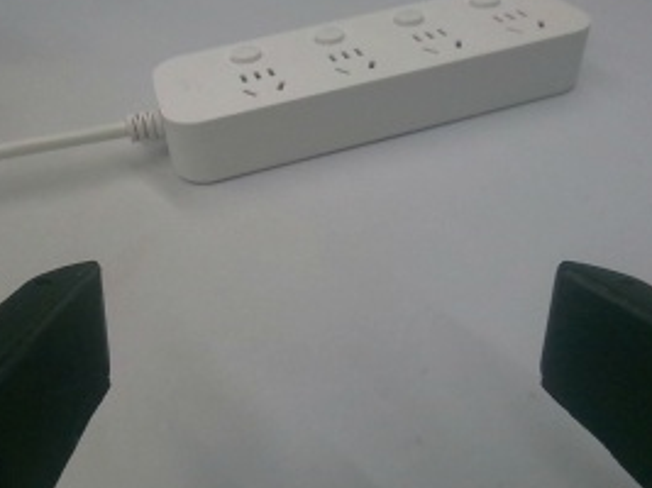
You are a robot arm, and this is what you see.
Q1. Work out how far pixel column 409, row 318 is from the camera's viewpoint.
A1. 17.9 centimetres

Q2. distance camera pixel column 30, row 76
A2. 31.7 centimetres

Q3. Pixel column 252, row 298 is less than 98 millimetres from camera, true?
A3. No

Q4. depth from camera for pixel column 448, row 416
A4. 15.4 centimetres

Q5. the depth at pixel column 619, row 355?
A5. 8.3 centimetres

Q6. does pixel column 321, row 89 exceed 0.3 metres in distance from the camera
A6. No

